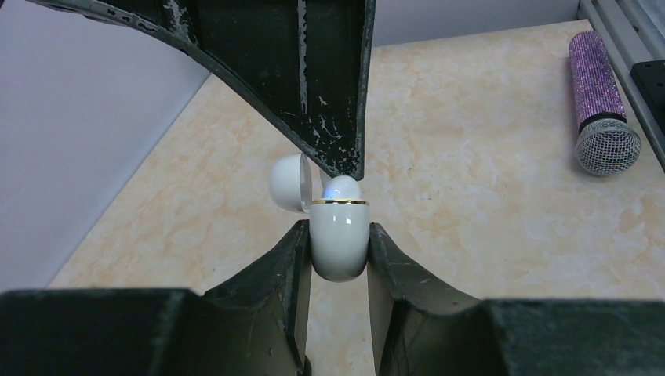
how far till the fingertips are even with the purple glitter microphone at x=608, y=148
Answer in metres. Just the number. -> 0.153
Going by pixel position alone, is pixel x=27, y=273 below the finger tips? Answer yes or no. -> Yes.
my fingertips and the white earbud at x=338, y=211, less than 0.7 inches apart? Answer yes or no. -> No.
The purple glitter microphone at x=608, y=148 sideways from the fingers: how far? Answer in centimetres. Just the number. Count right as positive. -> 25.6
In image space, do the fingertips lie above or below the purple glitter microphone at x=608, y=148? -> Below.
